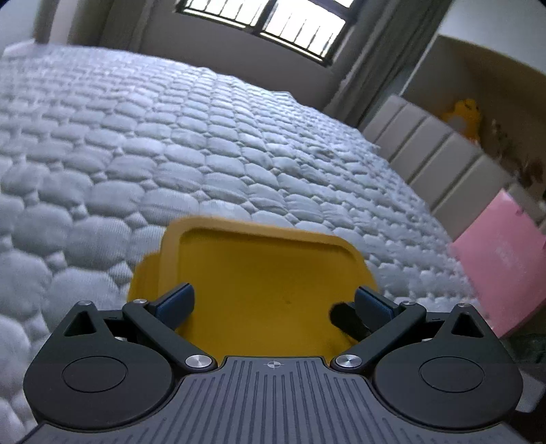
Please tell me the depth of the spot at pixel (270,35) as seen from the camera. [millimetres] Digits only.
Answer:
1578
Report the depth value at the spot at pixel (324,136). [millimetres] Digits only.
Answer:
852
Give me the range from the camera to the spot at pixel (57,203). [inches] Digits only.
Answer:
8.2
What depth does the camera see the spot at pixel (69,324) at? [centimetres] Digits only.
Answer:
6.5
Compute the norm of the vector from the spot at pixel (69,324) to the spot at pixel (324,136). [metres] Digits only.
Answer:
0.897
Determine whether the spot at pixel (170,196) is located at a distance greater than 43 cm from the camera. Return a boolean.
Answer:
False
